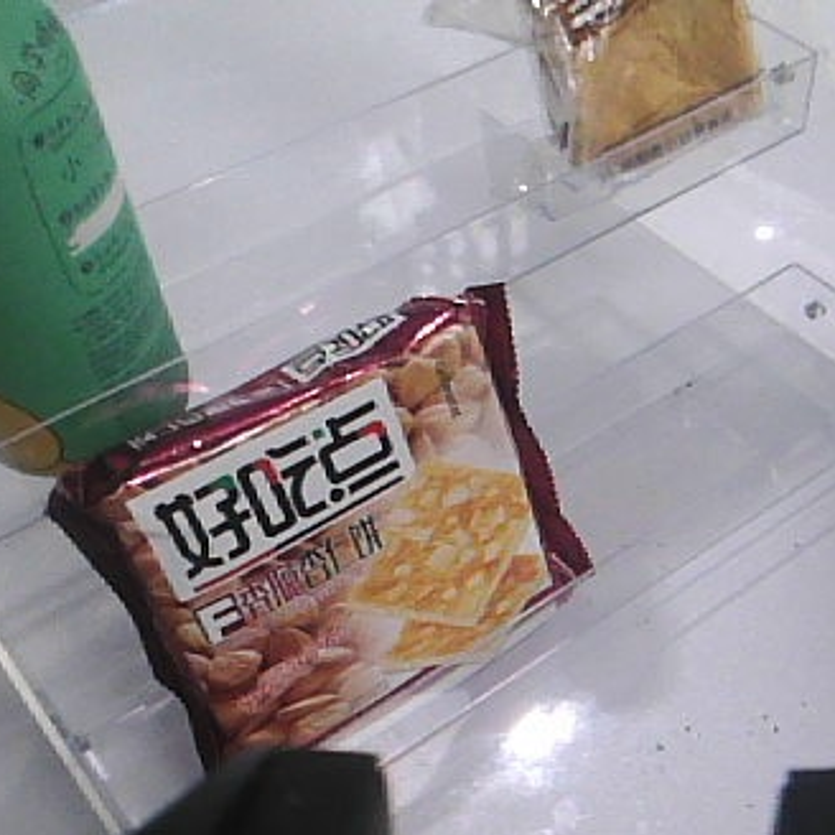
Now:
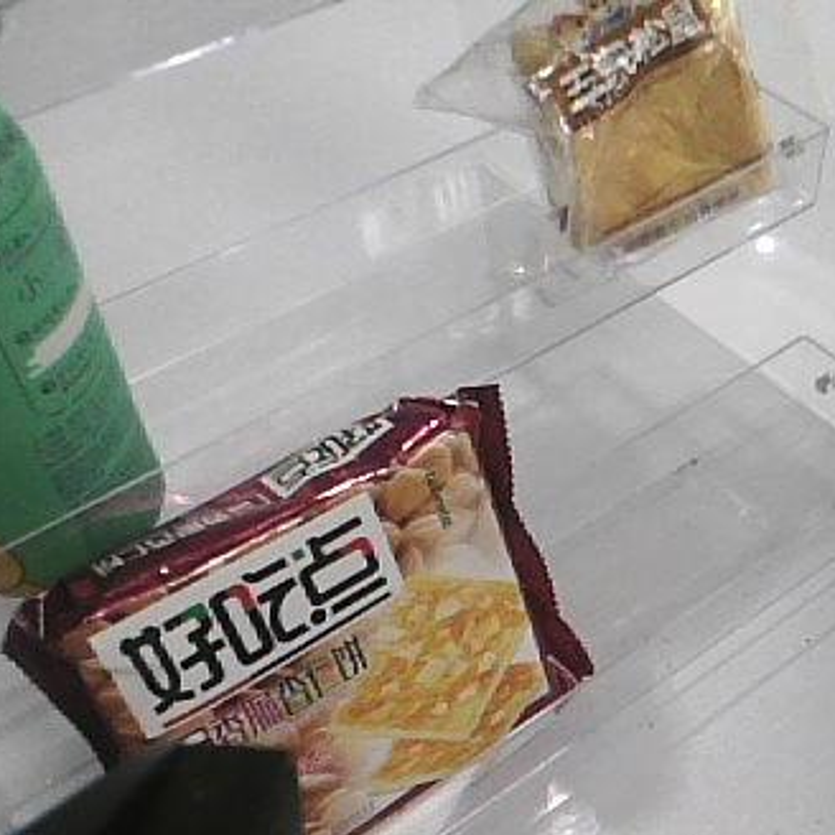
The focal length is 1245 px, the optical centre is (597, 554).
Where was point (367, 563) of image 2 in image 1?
[382, 447]
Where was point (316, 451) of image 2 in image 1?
[333, 343]
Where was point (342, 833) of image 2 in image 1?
[358, 707]
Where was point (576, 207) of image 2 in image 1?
[577, 122]
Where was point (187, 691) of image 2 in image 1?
[216, 557]
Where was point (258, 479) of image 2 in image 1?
[279, 369]
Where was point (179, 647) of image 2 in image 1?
[209, 515]
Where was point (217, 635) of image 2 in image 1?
[244, 505]
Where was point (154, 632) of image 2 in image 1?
[185, 500]
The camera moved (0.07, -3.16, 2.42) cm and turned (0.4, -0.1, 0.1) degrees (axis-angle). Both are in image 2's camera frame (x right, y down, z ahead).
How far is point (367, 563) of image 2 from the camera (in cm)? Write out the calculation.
In image 1: (382, 447)
Lens distortion: small
Corrected for the turn = (382, 447) rotated by (-0.4, 0.1, -0.1) degrees = (384, 456)
Shift in y = 456 - 563 = -107 px
Pixels from centre = 456 - 554 = -98 px
Depth = (focal length × move down - pixels from centre × move ahead) / shift = (1245 × (-3.16) - (-98) × 2.42) / (-107) = (-3934.2 - (-237.16)) / (-107) = -3697.04 / (-107) = 34.6 cm
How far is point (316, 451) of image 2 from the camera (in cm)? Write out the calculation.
In image 1: (333, 343)
Lens distortion: small
Corrected for the turn = (333, 343) rotated by (-0.4, 0.1, -0.1) degrees = (335, 352)
Shift in y = 352 - 451 = -99 px
Pixels from centre = 352 - 554 = -202 px
Depth = (focal length × move down - pixels from centre × move ahead) / shift = (1245 × (-3.16) - (-202) × 2.42) / (-99) = (-3934.2 - (-488.84)) / (-99) = -3445.36 / (-99) = 34.8 cm
